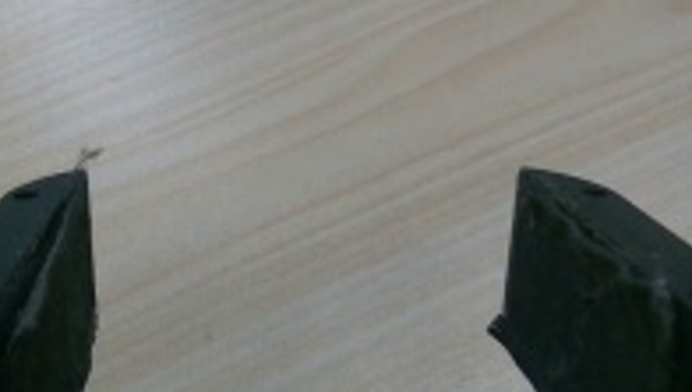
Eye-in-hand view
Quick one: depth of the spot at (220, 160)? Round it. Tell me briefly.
The camera sees the spot at (220, 160) at a depth of 18 cm.
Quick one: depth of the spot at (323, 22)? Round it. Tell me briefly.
The camera sees the spot at (323, 22) at a depth of 22 cm.
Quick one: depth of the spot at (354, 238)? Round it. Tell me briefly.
The camera sees the spot at (354, 238) at a depth of 17 cm.
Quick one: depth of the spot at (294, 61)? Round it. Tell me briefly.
The camera sees the spot at (294, 61) at a depth of 21 cm.
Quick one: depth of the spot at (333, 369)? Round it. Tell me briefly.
The camera sees the spot at (333, 369) at a depth of 15 cm.
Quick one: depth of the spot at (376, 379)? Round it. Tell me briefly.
The camera sees the spot at (376, 379) at a depth of 15 cm.
